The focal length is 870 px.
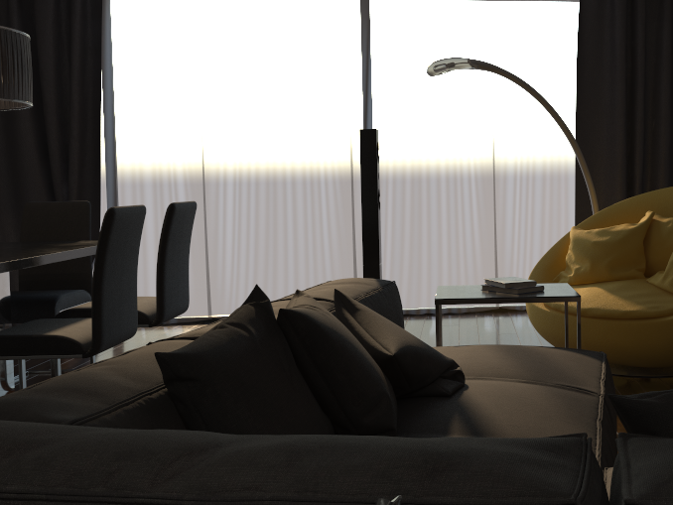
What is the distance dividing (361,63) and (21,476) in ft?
18.9

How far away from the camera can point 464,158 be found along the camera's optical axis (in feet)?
22.0

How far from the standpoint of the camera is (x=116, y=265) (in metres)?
3.63

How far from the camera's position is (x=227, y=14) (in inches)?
262

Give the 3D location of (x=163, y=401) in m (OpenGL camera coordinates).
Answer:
(-0.32, -0.28, -1.74)

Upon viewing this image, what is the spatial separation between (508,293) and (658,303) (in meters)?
1.10

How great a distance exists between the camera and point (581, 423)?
7.31 feet

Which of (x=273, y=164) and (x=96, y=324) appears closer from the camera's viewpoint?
(x=96, y=324)

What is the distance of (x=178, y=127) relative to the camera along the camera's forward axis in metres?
6.79

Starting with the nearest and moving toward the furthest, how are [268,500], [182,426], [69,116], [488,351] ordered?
[268,500] < [182,426] < [488,351] < [69,116]

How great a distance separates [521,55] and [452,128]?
78 centimetres

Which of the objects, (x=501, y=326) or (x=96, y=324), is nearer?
(x=96, y=324)

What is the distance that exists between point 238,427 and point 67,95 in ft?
17.9

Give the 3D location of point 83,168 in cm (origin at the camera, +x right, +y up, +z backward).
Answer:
(-179, 61, -672)

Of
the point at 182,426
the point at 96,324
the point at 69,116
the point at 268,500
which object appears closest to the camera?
the point at 268,500

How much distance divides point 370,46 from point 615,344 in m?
3.34

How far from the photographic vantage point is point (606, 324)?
4.32 m

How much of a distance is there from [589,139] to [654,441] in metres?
5.52

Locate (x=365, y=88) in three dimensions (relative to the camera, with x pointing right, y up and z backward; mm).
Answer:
(226, 1256, -6735)

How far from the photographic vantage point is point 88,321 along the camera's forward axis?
385cm

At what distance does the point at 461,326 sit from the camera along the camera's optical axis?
621 cm

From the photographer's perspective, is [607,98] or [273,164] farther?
[273,164]

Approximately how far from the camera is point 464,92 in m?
6.63
